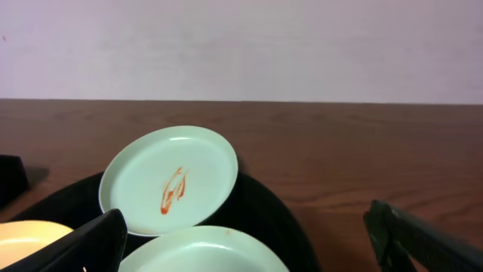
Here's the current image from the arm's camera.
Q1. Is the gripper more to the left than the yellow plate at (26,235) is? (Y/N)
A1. N

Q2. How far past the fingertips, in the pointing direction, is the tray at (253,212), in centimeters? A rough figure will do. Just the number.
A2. 17

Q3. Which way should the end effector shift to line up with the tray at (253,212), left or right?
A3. right

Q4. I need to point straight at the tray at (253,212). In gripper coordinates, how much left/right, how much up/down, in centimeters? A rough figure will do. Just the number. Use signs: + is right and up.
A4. 2, -15

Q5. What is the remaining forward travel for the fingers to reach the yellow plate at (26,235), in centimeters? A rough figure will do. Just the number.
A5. 12

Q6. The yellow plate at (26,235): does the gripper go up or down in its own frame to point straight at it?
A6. down

